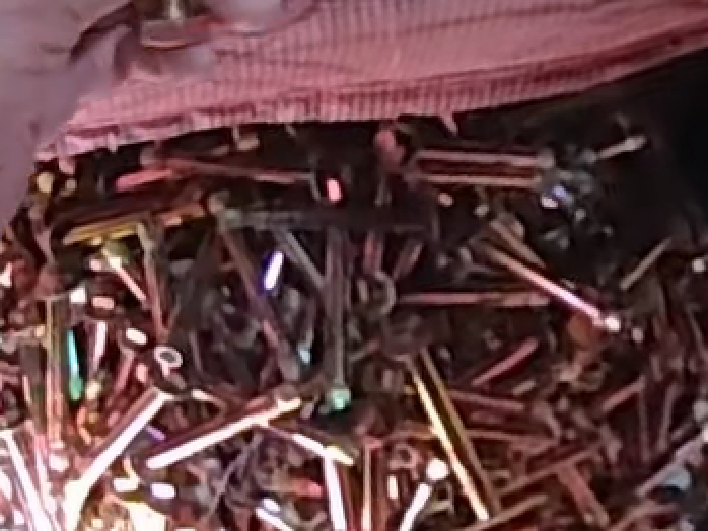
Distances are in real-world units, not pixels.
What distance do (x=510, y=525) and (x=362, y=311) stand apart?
7.23 inches

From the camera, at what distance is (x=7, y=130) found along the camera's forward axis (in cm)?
25.6

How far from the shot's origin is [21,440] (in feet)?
2.168

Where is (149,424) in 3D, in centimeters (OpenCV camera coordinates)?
(-10.2, 8.0, 62.6)

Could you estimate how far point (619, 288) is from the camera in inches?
28.31

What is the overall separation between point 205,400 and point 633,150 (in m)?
0.314

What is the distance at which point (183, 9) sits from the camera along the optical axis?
0.962ft

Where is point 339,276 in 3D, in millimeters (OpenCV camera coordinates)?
(-8, 5, 607)

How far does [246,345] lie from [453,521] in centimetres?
15.4

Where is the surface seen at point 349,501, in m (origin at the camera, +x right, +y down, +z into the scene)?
(-0.004, 0.115, 0.634)

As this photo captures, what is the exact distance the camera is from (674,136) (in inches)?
31.33

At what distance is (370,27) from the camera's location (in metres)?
0.366

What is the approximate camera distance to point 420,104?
433 millimetres

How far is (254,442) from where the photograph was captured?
0.614 metres

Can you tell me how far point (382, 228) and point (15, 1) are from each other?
378mm

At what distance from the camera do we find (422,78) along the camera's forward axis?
41.7cm
